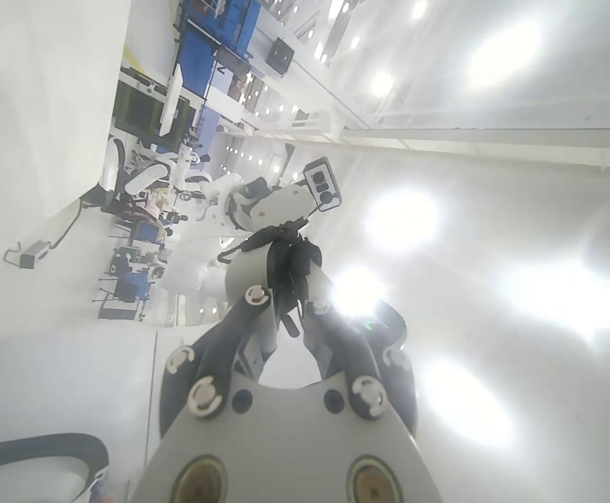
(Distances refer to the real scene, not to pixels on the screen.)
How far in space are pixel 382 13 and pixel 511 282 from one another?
14.850 ft

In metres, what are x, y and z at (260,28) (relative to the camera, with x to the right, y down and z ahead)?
(-0.451, -3.079, 2.955)

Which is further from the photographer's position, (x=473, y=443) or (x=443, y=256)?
(x=443, y=256)

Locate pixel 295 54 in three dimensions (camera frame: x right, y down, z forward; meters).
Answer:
(0.034, -2.808, 3.057)

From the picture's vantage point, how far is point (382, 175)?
10.286 ft

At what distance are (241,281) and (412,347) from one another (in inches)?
105.44

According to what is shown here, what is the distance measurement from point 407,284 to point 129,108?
344.8 cm

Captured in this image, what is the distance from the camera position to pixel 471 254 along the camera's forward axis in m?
2.003

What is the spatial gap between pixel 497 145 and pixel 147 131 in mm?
3273

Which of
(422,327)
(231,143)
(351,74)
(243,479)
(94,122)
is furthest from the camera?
(231,143)

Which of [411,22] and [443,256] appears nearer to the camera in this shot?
[443,256]

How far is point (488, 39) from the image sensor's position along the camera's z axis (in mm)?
2024

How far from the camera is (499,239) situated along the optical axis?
1.875 m

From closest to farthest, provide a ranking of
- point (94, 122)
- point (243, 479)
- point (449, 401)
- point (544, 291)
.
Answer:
point (243, 479), point (94, 122), point (544, 291), point (449, 401)

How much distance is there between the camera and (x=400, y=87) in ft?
9.882

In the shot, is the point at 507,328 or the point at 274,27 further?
the point at 274,27

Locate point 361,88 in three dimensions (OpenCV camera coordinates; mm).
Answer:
(1131, -2654, 3505)

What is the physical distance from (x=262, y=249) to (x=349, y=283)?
304.2cm

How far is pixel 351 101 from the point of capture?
10.445ft

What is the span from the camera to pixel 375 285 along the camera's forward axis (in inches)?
108.32

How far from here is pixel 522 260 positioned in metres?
1.699

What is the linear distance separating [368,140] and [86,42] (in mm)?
3335

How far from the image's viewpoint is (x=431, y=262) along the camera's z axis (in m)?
2.299
